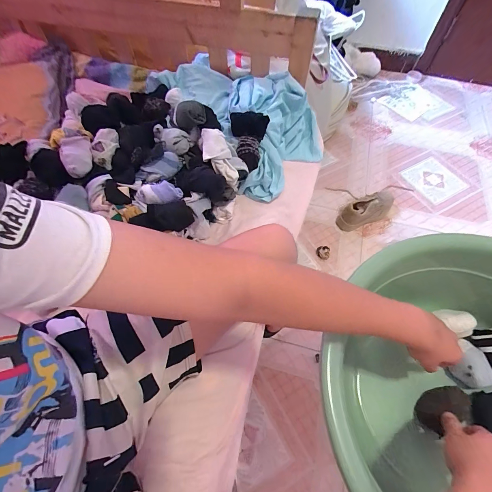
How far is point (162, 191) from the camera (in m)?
0.594
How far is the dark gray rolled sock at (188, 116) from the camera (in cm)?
69.0
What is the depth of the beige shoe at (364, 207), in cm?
112.5
